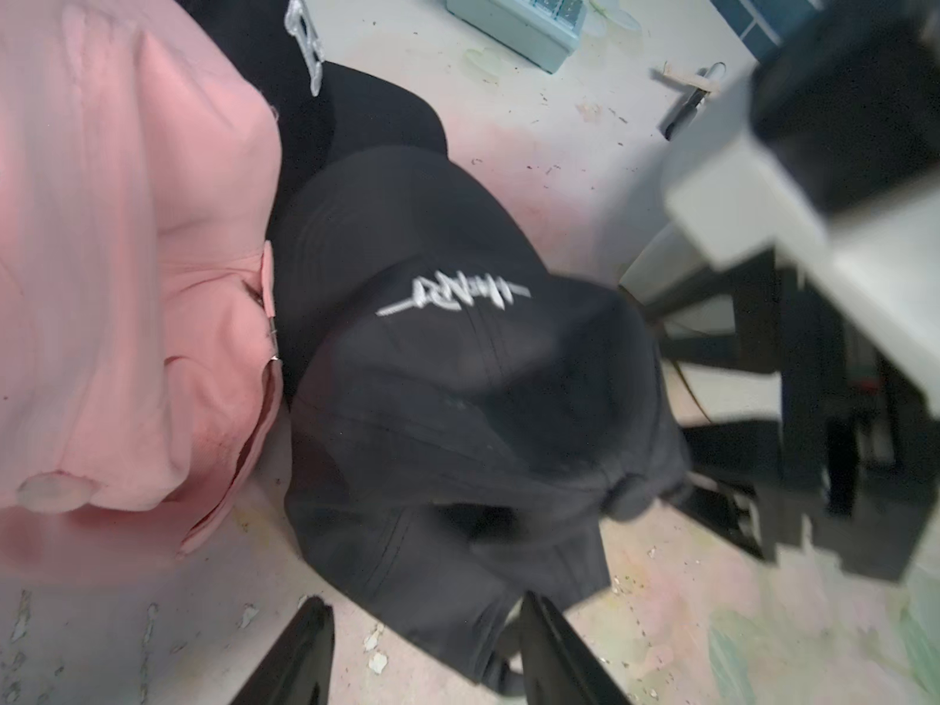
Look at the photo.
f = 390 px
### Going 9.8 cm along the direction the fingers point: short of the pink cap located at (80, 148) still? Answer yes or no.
no

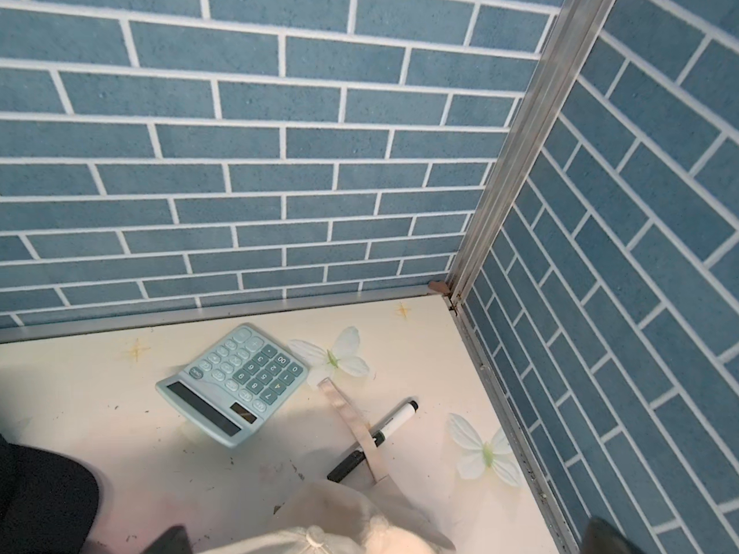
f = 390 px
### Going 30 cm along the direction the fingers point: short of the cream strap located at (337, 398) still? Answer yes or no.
yes

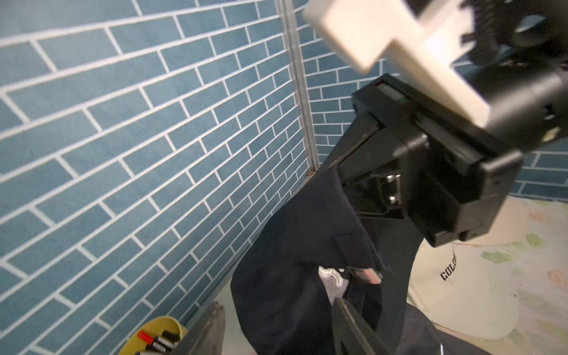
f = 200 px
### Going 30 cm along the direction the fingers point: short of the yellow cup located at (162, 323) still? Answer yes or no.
no

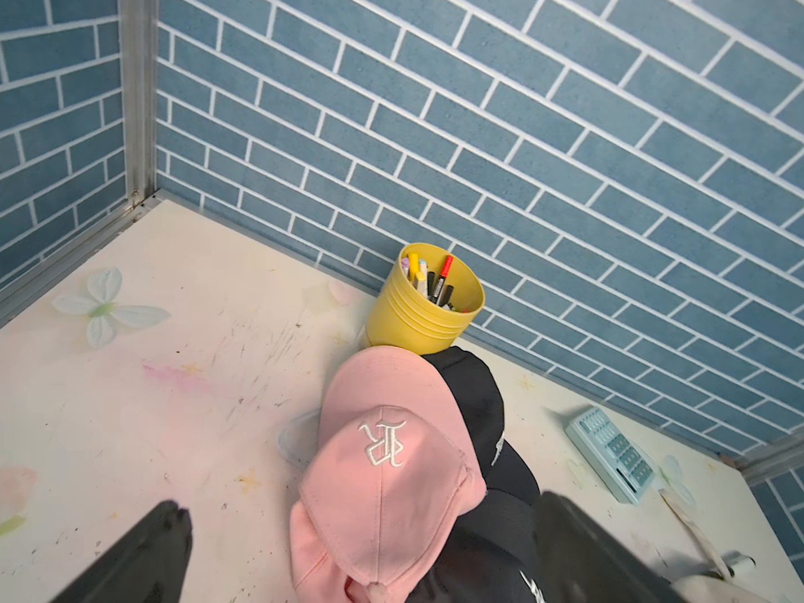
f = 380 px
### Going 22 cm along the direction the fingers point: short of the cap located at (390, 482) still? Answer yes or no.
no

